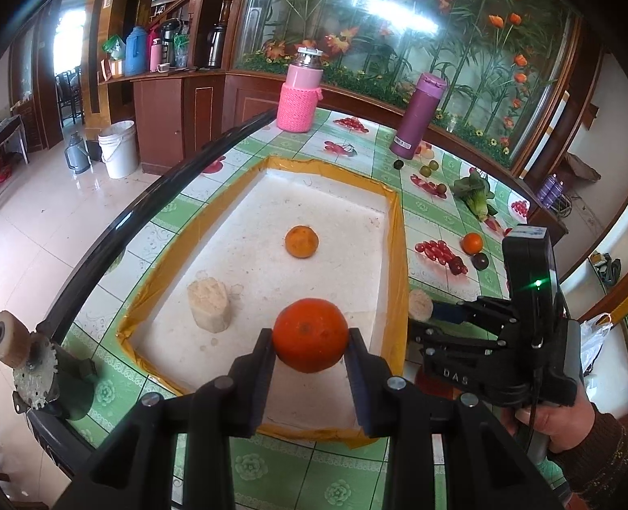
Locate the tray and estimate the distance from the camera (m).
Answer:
[398,251], 0.238 m

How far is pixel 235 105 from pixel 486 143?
1464 mm

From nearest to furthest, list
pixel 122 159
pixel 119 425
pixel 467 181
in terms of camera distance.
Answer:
pixel 119 425 → pixel 467 181 → pixel 122 159

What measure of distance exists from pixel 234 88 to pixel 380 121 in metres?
0.82

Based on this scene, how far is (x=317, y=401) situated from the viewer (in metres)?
0.16

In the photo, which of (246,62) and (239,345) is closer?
(239,345)

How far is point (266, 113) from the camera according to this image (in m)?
0.51

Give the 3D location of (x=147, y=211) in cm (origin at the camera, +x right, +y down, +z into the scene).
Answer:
(-19.0, -5.3, 23.8)

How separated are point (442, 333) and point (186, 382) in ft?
0.66

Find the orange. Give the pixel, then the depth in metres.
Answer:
(310, 335), 0.099 metres

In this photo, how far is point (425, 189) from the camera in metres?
0.45

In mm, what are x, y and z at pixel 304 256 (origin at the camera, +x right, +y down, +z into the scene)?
(-9, 1, 245)

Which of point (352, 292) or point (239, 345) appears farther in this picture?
point (352, 292)

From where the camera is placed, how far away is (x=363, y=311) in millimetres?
227

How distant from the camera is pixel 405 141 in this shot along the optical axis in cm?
50.7

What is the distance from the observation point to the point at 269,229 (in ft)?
0.88

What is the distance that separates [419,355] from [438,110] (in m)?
1.38

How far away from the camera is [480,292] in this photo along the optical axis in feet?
0.96

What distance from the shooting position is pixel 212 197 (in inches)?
11.26
